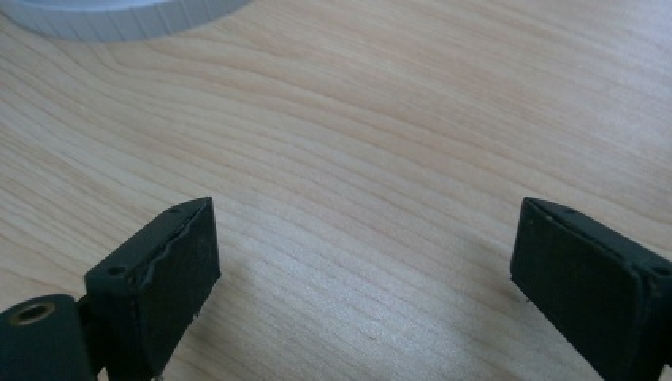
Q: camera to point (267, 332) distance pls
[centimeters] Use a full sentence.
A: In camera coordinates, point (267, 332) has a depth of 10 centimeters.
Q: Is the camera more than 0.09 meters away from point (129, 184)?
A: Yes
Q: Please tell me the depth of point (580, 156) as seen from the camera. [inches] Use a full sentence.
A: Seen from the camera, point (580, 156) lies at a depth of 5 inches.
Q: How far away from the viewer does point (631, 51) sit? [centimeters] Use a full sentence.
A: From the lens, point (631, 51) is about 15 centimeters away.
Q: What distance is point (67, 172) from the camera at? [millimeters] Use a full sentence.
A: From the viewpoint of this photo, point (67, 172) is 123 millimeters away.
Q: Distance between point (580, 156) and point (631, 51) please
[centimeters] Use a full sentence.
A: Point (580, 156) and point (631, 51) sit about 7 centimeters from each other.
